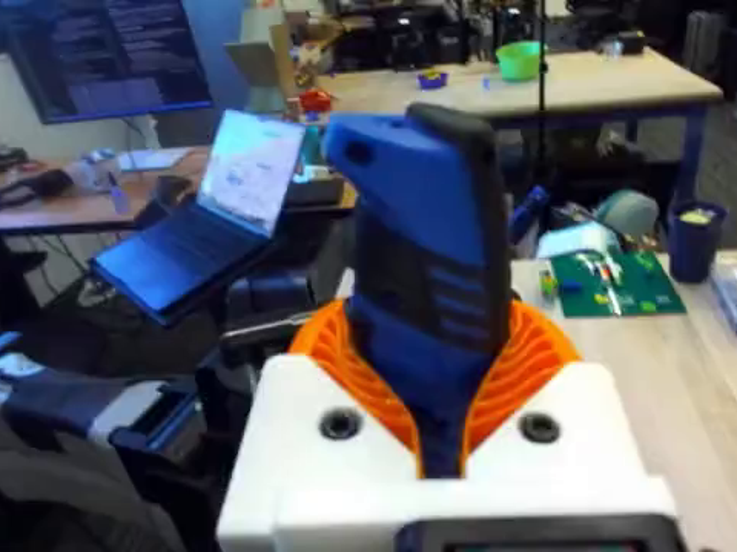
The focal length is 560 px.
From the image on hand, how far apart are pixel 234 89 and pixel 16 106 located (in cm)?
93.7

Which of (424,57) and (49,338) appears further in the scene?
(424,57)

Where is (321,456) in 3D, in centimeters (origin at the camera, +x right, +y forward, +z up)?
(-0.9, 11.3, -3.6)

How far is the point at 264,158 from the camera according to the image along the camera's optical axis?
3.652 feet

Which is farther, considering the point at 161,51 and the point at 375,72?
the point at 375,72

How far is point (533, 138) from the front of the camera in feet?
8.869

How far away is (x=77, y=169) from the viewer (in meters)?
1.788

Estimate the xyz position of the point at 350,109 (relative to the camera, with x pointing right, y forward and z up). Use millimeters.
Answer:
(-69, 2289, 678)

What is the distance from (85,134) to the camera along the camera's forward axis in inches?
111.58

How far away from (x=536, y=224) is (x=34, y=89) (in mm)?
1685

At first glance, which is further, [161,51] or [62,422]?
[161,51]

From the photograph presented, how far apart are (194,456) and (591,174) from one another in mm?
2124

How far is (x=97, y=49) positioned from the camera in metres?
1.775

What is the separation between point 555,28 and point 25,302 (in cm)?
497.6

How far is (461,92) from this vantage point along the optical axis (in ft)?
7.532

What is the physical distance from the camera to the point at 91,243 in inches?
111.94

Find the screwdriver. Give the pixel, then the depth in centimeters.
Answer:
[430,276], 15.6 centimeters

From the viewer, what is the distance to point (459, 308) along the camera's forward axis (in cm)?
15.6
